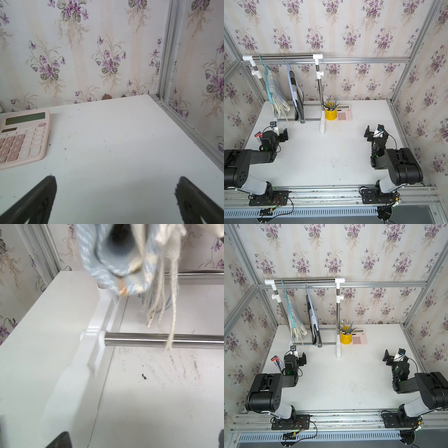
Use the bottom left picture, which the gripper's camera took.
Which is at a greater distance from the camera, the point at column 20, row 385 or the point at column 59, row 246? the point at column 59, row 246
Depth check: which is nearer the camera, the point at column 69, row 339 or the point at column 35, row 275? the point at column 69, row 339
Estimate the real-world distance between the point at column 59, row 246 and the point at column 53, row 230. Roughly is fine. about 3 centimetres
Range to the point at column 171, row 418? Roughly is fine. about 16 centimetres
